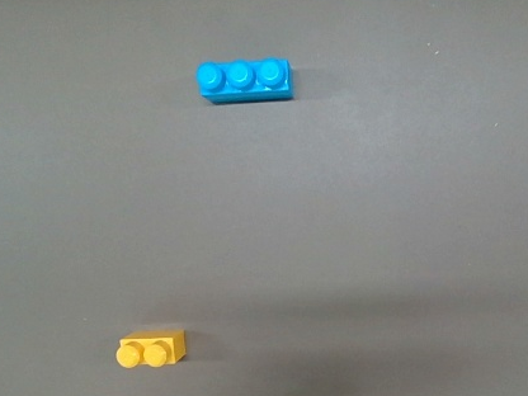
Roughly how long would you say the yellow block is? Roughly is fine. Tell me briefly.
Probably 0.07 meters.
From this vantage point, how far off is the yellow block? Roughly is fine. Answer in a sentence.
The camera is 0.55 meters from the yellow block.
